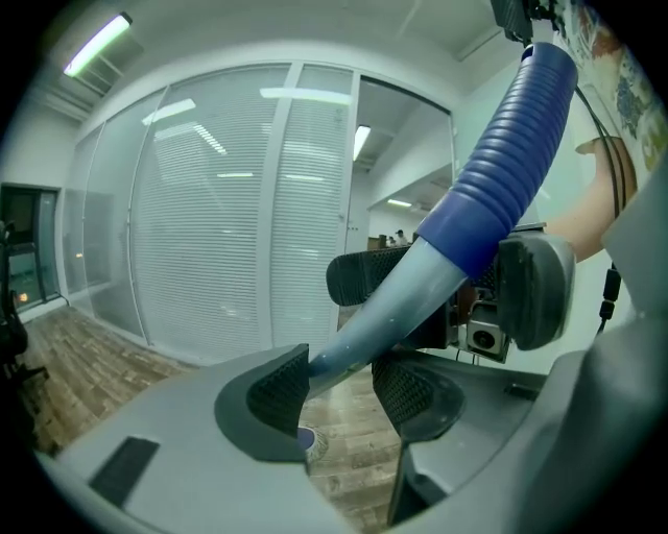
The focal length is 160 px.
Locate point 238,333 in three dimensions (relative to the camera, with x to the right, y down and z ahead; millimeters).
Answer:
(-714, 473, 964)

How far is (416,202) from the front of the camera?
5.09 meters

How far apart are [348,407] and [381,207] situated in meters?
5.19

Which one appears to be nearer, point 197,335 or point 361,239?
point 197,335

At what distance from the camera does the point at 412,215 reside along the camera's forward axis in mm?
5158

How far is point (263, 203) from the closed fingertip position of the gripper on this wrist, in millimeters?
980

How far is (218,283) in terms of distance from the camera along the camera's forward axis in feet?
2.91

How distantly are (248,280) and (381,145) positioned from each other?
431.1cm

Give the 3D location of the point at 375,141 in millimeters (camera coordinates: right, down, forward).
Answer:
(889, -3088, 3208)

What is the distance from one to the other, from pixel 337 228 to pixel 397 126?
11.292 feet

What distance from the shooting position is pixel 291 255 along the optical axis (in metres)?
0.94

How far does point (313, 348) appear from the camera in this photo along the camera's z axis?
42.43 inches

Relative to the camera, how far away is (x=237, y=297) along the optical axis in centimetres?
92.4

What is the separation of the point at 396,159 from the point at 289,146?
127.03 inches

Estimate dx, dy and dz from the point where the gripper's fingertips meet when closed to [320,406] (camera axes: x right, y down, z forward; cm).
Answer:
(-13.1, 90.5, 76.1)

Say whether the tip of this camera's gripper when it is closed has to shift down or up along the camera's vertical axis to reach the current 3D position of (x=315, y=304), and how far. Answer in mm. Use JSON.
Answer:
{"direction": "down", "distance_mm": 193}

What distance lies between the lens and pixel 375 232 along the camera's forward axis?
5031 millimetres

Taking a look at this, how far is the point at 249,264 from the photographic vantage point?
0.90 meters

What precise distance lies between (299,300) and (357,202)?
4.37 m

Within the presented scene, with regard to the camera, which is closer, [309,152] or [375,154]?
[309,152]

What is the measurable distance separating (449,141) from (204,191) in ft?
9.03

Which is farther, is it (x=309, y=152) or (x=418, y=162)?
(x=418, y=162)

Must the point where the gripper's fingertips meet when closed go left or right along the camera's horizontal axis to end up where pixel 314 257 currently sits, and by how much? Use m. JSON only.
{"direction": "left", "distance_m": 0.158}

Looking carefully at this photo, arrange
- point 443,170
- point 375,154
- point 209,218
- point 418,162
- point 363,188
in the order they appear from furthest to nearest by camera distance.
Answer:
point 363,188
point 375,154
point 418,162
point 443,170
point 209,218

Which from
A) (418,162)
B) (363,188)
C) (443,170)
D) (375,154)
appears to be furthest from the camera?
(363,188)

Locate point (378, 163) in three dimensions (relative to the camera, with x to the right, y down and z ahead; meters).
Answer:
(1.152, -3.042, 4.048)

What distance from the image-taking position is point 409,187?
109.59 inches
